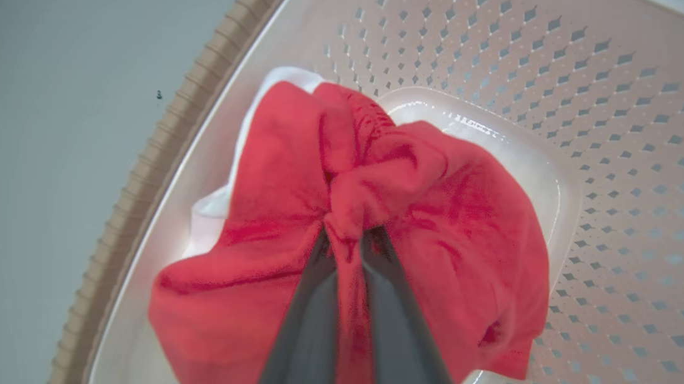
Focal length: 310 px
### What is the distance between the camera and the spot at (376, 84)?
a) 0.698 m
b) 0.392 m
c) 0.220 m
c) 0.220 m

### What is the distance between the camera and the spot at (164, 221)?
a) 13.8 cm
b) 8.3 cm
a) 13.8 cm

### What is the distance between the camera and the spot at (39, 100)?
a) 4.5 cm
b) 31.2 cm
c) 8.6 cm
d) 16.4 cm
b) 31.2 cm

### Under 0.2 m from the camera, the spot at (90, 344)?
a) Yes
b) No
a) Yes

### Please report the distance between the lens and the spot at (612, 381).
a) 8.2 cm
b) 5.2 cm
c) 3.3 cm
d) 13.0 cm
d) 13.0 cm

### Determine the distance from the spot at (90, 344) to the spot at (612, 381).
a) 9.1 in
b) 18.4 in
a) 9.1 in

